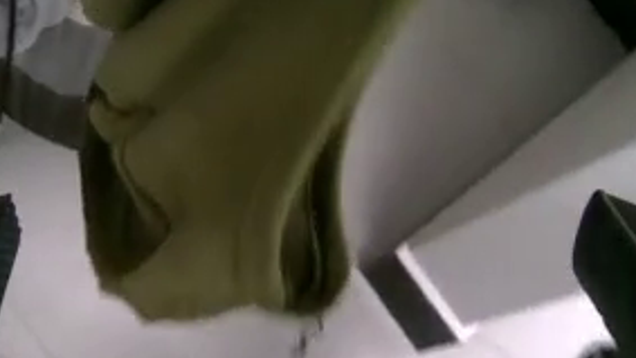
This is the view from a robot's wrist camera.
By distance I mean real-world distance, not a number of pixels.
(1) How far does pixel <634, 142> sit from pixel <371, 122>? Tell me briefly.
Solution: Just about 53.3 cm.
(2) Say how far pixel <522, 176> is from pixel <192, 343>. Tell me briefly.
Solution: Straight line: 44.0 cm.
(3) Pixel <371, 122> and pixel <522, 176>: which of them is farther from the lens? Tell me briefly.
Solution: Pixel <371, 122>, it's more distant.
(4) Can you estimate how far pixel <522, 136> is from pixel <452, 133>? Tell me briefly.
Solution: ~14.0 cm
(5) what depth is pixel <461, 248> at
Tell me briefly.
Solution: 88.5 cm.
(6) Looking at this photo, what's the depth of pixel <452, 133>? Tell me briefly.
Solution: Pixel <452, 133> sits about 121.4 cm away.
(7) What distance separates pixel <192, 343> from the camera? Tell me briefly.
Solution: About 88.8 cm.
